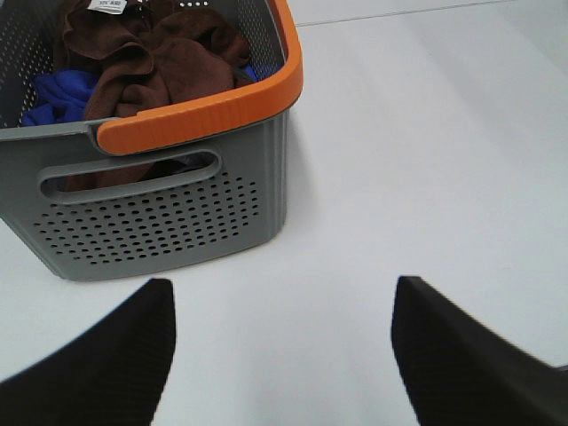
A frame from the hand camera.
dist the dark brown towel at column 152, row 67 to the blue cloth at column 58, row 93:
0.101 m
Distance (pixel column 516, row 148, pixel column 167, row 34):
0.440 m
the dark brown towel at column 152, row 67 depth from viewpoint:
0.446 m
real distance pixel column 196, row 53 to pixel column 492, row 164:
0.356 m
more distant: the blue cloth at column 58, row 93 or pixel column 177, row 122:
the blue cloth at column 58, row 93
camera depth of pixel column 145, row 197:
0.327 m
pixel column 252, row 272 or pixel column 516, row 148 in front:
pixel column 252, row 272
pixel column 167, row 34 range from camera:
0.537 m
